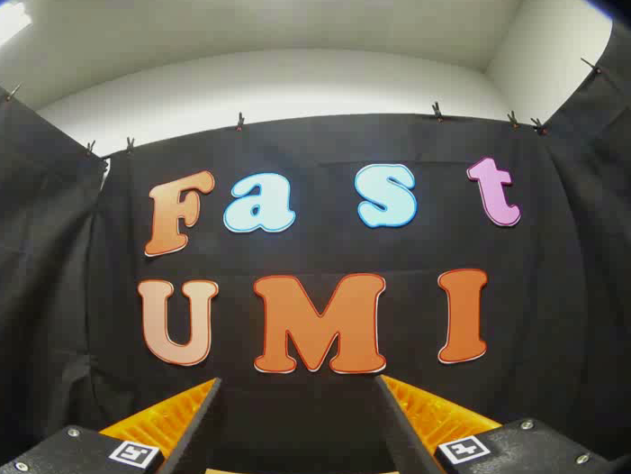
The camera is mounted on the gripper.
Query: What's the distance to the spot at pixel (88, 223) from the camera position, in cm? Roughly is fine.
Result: It's 92 centimeters away.
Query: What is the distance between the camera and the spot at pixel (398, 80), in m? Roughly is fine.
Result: Roughly 1.72 meters from the viewpoint.
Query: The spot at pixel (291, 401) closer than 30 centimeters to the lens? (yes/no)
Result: no
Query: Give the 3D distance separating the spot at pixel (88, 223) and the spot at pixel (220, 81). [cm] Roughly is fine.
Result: I get 140 centimeters.
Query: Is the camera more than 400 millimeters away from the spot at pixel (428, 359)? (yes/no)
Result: yes
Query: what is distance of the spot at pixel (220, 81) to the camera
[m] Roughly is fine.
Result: The camera is 1.68 meters from the spot at pixel (220, 81).
